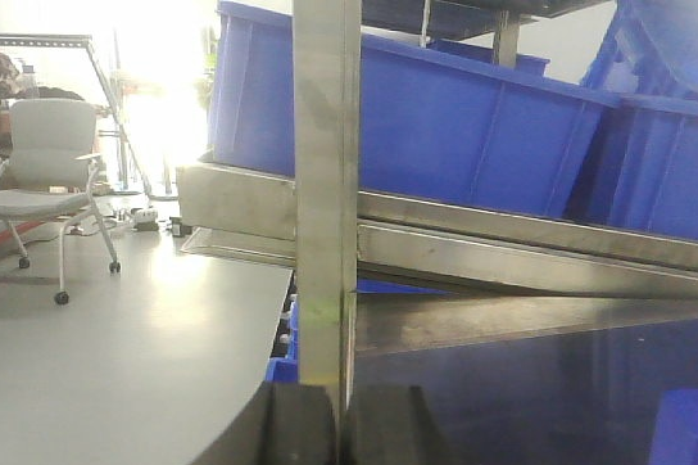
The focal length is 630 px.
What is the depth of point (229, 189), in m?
0.669
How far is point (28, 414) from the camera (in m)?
1.763
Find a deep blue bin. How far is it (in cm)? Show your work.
Position in the image: (671, 161)
Opposite edges: (665, 233), (684, 100)
Size in the image = sqrt((684 - 665)**2 + (233 - 100)**2) = 134 px
Real size ~ 14.5 cm
Depth = focal length * real size / size in the image = 630 * 14.5 / 134 = 68.2 cm
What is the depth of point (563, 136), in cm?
74.0
